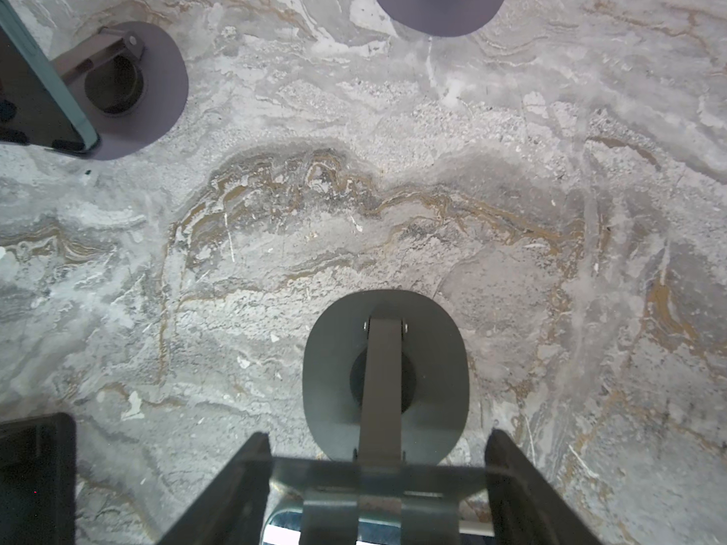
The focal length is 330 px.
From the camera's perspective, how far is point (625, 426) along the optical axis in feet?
0.51

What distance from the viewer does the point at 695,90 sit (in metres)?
0.17

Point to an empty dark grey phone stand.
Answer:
(385,374)

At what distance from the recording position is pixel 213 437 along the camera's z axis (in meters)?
0.17

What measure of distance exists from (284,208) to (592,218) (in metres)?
0.17

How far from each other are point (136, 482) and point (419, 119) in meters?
0.23

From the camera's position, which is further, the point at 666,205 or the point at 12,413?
the point at 12,413

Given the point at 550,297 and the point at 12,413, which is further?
the point at 12,413

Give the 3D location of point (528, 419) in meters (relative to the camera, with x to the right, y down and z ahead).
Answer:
(0.080, 0.066, 0.159)

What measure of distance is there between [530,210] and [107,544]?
0.26 metres

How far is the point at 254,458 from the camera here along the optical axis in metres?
0.08

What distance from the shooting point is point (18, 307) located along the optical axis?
19.6 centimetres

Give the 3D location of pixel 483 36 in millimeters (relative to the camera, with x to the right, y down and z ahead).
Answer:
(71, -130, 189)

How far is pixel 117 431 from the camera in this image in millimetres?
180

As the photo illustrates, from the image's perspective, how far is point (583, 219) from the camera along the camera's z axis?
0.17 metres

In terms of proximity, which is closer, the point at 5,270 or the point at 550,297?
the point at 550,297

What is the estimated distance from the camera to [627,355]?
158 millimetres

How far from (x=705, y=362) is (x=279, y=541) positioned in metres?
0.22
